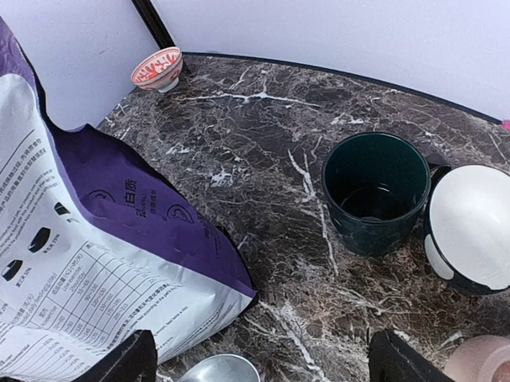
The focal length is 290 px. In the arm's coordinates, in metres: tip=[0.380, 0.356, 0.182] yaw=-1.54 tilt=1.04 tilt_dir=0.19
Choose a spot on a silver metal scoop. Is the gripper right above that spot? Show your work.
Silver metal scoop: pixel (223, 379)
Spot straight below the gripper: (313, 360)
Error right in the image ~ -0.064 m
Error up in the image ~ -0.015 m
Image right, in the arm's axes = (cos(yaw), sin(yaw)) = (cos(-1.54), sin(-1.54)) = (0.031, -1.000)
Image up, in the arm's axes = (-sin(yaw), cos(yaw)) = (1.000, 0.031)
Move = error right * image right + error up * image up = -0.064 * (0.031, -1.000) + (-0.015) * (1.000, 0.031) = (-0.017, 0.064) m
Goal = tip + move = (0.380, 0.356) + (-0.017, 0.064) = (0.363, 0.420) m
Distance to move = sqrt((-0.017)**2 + 0.064**2) = 0.066 m
Lined up (within 0.02 m)? 0.066 >= 0.02, so no
